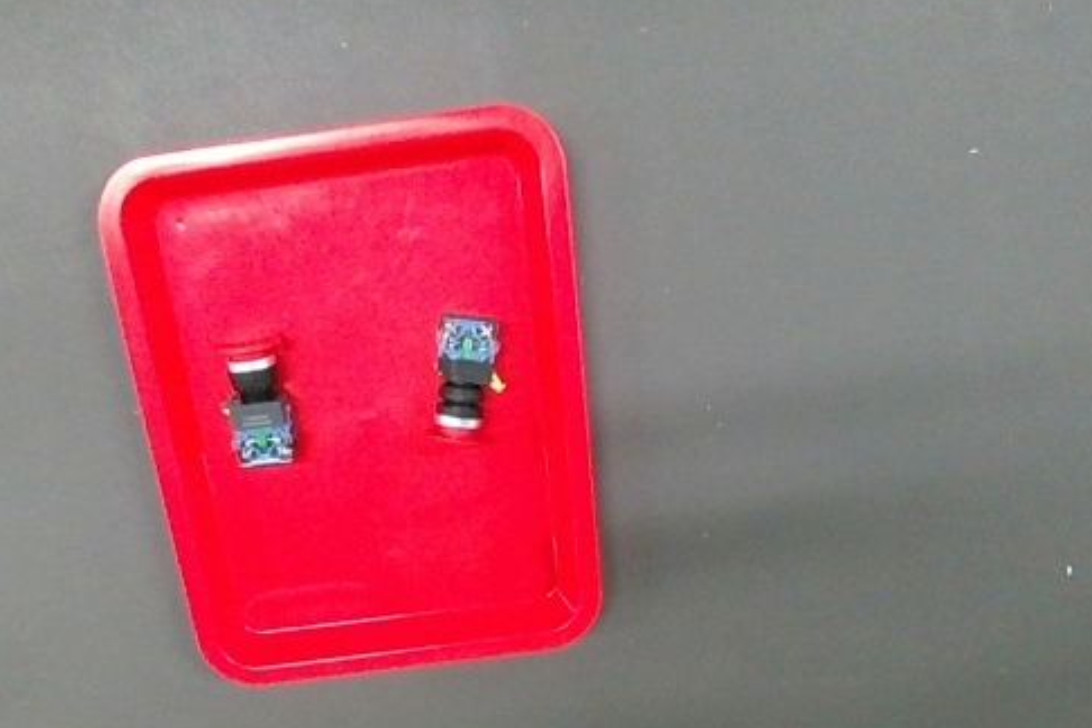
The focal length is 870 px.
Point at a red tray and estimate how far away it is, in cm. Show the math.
Location: (407, 544)
Edge pixels: (323, 133), (396, 665)
Size in pixels = sqrt((396 - 323)**2 + (665 - 133)**2) = 537 px
Actual size ~ 33.0 cm
Distance from the camera = focal length * actual size / size in pixels = 870 * 33.0 / 537 = 53.5 cm
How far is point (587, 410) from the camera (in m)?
0.541
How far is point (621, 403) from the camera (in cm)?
54.9
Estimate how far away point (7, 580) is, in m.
0.581
